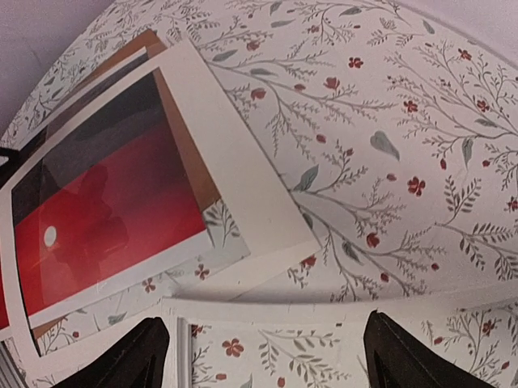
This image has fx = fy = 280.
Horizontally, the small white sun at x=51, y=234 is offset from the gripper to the left.
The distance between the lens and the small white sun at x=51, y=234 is 26 cm.
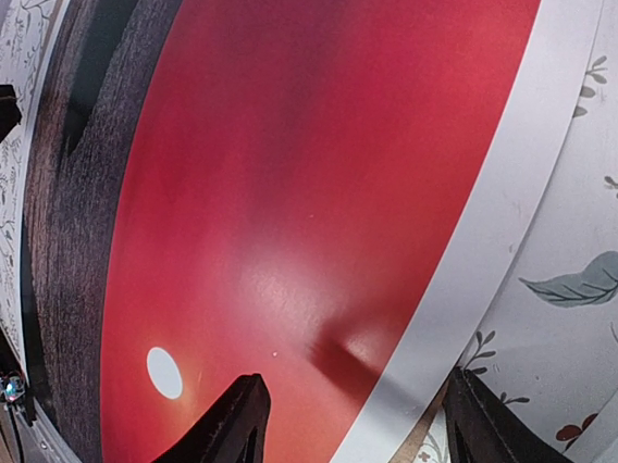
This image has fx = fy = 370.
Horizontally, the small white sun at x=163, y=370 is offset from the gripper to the left.
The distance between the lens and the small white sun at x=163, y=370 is 14 cm.
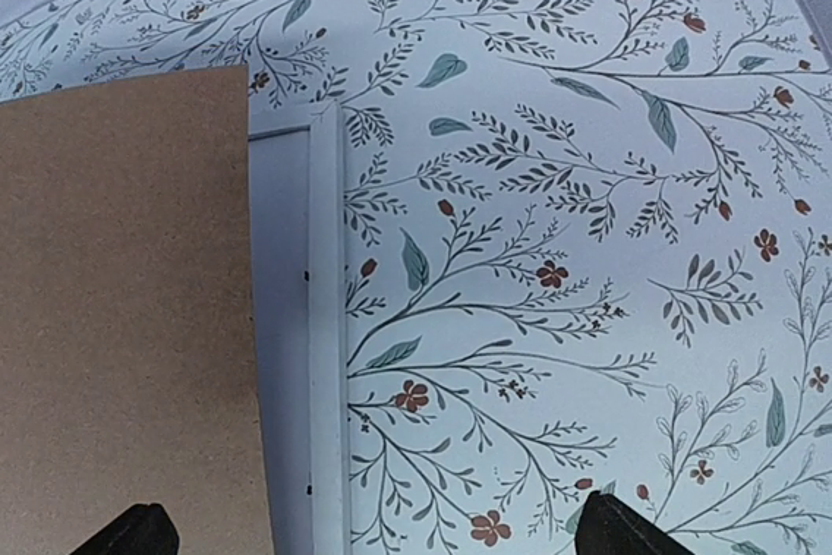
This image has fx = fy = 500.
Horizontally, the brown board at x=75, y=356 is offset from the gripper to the left.
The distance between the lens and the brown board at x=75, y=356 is 18 cm.
